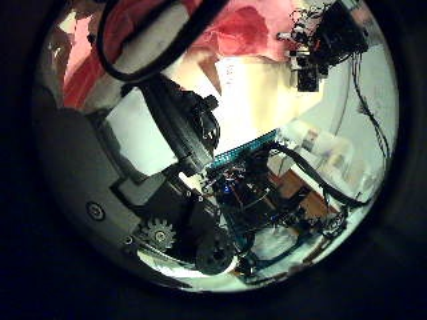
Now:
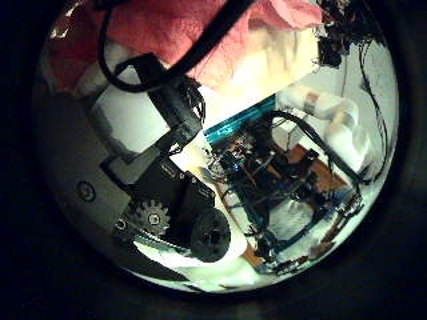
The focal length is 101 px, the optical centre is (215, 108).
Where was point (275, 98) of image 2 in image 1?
[276, 130]
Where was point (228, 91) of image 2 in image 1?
[235, 126]
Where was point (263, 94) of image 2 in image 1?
[267, 129]
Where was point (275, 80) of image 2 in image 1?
[280, 116]
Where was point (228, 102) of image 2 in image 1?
[233, 135]
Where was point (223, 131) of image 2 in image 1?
[221, 158]
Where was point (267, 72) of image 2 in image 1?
[274, 109]
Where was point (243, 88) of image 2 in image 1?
[249, 124]
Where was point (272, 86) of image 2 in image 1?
[276, 121]
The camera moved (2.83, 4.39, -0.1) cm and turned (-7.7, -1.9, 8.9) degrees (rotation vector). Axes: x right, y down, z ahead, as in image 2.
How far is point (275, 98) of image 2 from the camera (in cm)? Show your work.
In image 1: (276, 130)
Lens distortion: too large to triangulate
Depth ≈ 37.8 cm
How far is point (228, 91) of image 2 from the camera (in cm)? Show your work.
In image 1: (235, 126)
Lens distortion: small
Corrected for the turn = (235, 126) rotated by (7.7, 1.9, -8.9) degrees = (240, 109)
Parallax in y = 109 - 91 = 18 px
Pixels from centre = 109 - 108 = 1 px
Depth = (focal length · move down - pixels from centre · move ahead) / parallax = (101 · 4.39 - 1 · (-0.1)) / 18 = (443.39 - (-0.1)) / 18 = 443.49 / 18 = 24.6 cm
